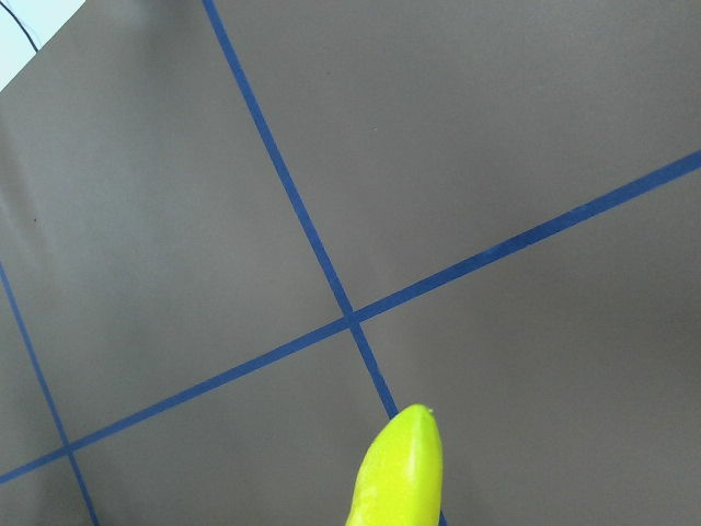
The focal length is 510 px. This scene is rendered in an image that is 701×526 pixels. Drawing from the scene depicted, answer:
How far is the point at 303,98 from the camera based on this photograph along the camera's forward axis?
419mm

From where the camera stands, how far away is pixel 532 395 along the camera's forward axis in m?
0.370

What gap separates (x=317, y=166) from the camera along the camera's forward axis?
1.376 feet

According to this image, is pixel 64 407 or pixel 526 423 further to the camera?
pixel 64 407

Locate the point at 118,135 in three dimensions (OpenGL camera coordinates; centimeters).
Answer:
(-22.8, 12.4, -49.6)

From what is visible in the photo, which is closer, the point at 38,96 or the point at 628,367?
the point at 628,367

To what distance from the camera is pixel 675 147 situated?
0.323m

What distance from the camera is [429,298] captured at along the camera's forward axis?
393 millimetres

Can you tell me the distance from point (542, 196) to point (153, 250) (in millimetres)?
356

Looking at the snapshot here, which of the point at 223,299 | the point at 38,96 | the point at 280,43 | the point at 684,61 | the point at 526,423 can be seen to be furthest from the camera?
the point at 38,96

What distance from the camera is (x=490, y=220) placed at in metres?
0.371

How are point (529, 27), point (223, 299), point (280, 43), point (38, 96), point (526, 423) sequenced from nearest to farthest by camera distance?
point (529, 27) < point (526, 423) < point (280, 43) < point (223, 299) < point (38, 96)

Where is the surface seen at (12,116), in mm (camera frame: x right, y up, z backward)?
(-370, 158, -550)

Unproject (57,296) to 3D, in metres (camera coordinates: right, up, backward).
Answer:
(-0.320, -0.038, -0.550)

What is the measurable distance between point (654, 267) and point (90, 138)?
51.3 cm

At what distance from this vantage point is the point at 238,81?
440mm

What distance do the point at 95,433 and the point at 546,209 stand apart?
1.660 feet

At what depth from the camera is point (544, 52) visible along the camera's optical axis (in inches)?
13.67

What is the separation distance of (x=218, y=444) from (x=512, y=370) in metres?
0.285

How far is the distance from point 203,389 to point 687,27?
475 mm

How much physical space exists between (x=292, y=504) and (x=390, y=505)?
0.378 meters

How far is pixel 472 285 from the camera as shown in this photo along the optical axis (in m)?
0.380

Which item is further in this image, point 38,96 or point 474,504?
point 38,96
